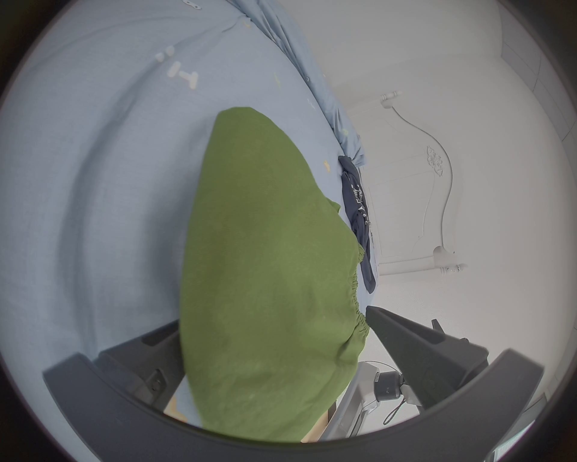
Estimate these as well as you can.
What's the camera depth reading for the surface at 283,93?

24.5 centimeters

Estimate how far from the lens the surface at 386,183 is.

93.6 centimeters

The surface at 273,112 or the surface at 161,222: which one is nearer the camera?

The surface at 161,222

